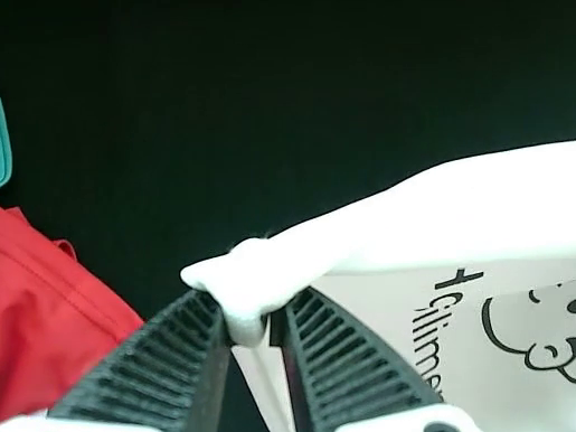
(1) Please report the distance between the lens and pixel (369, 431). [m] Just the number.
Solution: 0.076
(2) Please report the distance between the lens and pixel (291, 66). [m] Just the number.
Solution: 0.275
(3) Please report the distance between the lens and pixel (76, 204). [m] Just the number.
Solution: 0.279
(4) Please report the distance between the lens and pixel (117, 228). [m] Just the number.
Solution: 0.275
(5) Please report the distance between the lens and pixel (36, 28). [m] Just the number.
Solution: 0.292
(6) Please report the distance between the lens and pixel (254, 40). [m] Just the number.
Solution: 0.278
